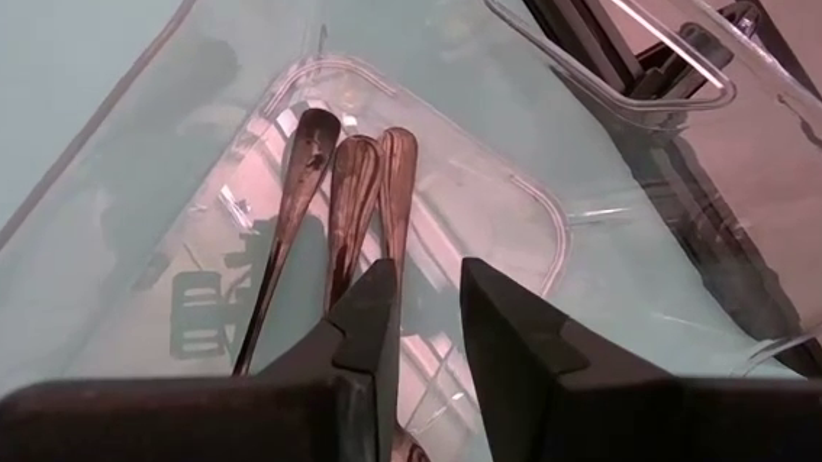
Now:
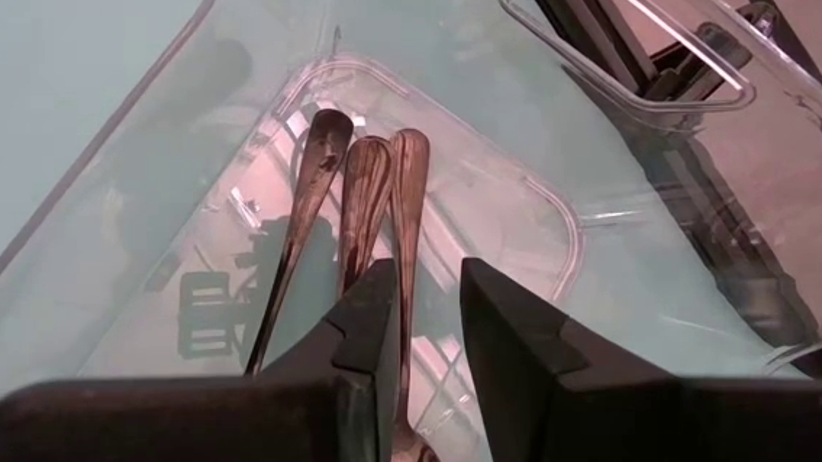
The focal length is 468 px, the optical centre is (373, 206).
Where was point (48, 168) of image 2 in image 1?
[33, 168]
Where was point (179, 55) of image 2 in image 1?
[165, 54]
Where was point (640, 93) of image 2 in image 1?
[625, 92]
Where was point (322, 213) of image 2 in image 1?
[313, 212]
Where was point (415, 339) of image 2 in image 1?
[407, 337]
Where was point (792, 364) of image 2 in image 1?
[775, 357]
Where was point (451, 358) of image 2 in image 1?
[443, 355]
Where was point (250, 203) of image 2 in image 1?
[241, 202]
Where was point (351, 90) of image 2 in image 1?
[339, 89]
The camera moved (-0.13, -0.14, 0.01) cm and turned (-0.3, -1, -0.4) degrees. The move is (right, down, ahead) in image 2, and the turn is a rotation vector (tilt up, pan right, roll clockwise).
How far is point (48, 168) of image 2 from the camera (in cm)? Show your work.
Same point in image 1: (33, 168)
Lens distortion: small
Without the rotation = (33, 168) rotated by (0.3, 1, 0.4) degrees = (45, 164)
Shift in y = 164 − 168 = -4 px, too small to triangulate
Depth ≈ 17.6 cm
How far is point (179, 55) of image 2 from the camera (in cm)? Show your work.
Same point in image 1: (165, 54)
Lens distortion: small
Without the rotation = (165, 54) rotated by (0.3, 1, 0.4) degrees = (175, 51)
Shift in x = 175 − 179 = -4 px, too small to triangulate
Depth ≈ 19.0 cm
